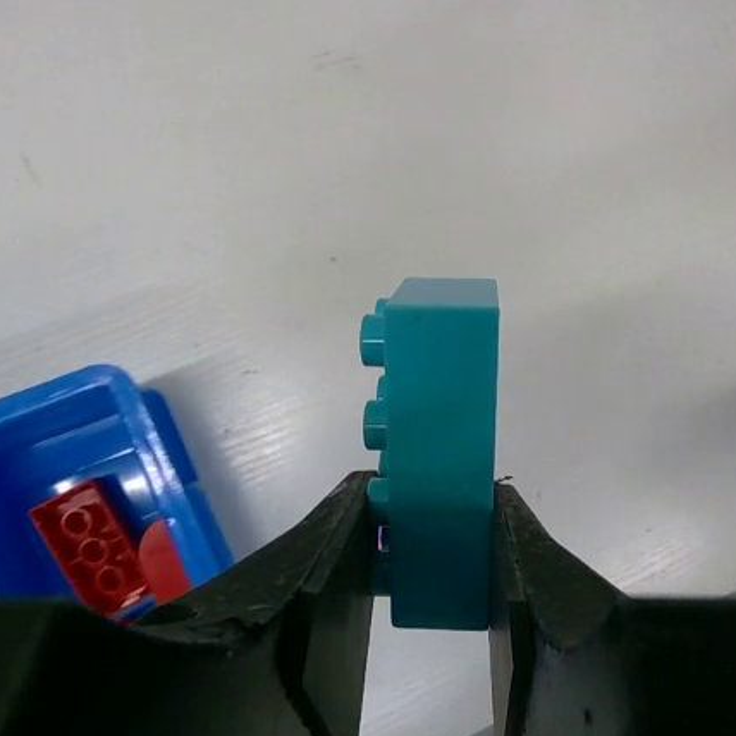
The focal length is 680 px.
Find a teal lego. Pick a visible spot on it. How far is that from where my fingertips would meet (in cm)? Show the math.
Where the fingertips would meet: at (431, 494), depth: about 14.9 cm
Teal lego: at (430, 420), depth: about 11.8 cm
Forward = object depth - fingertip depth = 11.8 - 14.9 = -3.1 cm
Right of the fingertips: about 0.1 cm
Down from the fingertips: about -1.6 cm
Straight-line distance = sqrt(forward^2 + right^2 + down^2) = sqrt((-3.1)^2 + 0.1^2 + (-1.6)^2) = 3.5 cm
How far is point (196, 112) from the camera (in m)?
0.365
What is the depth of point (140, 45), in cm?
36.0
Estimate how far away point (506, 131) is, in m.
0.399
